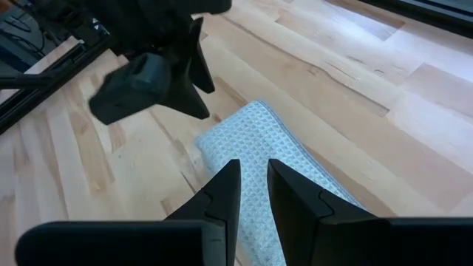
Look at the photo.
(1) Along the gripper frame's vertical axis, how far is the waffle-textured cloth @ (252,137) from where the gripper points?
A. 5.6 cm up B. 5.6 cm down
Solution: B
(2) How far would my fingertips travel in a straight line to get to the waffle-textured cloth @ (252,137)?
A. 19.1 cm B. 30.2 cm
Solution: A
